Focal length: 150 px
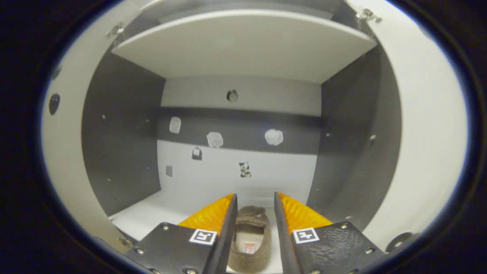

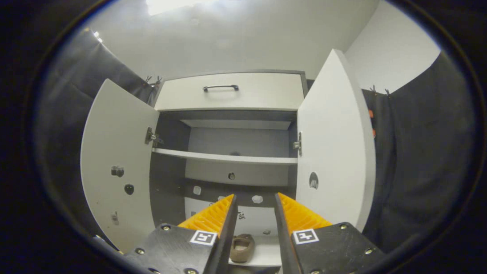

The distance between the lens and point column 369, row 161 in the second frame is 8.9 cm.
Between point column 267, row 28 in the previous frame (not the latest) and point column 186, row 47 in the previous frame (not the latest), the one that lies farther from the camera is point column 186, row 47 in the previous frame (not the latest).
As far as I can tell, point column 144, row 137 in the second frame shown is 36.5 cm from the camera.
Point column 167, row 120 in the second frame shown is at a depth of 48.4 cm.
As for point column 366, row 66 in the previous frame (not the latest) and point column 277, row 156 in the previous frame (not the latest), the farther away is point column 277, row 156 in the previous frame (not the latest).
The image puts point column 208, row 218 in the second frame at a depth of 9.4 cm.
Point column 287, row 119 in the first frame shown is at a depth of 36.5 cm.
